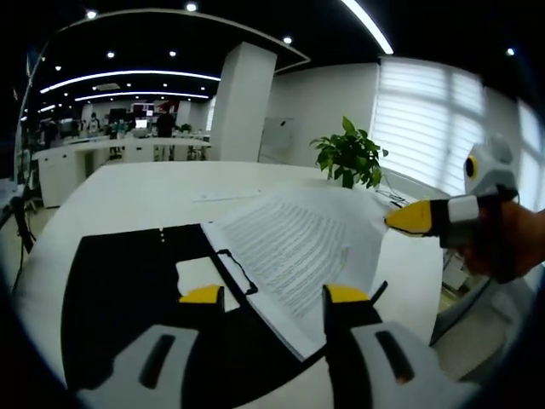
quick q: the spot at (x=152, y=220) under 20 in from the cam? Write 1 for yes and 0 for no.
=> 1
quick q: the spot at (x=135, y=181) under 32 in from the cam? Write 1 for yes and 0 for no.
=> 1
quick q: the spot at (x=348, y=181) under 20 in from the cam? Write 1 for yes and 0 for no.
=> 0
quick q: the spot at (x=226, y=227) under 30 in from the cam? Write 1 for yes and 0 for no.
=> 1
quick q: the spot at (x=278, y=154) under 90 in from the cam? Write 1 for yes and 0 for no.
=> 0
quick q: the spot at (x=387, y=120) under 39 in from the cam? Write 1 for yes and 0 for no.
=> 0
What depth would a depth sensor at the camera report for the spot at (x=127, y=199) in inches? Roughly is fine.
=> 14 in
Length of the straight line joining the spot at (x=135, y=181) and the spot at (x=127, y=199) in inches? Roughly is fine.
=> 7 in
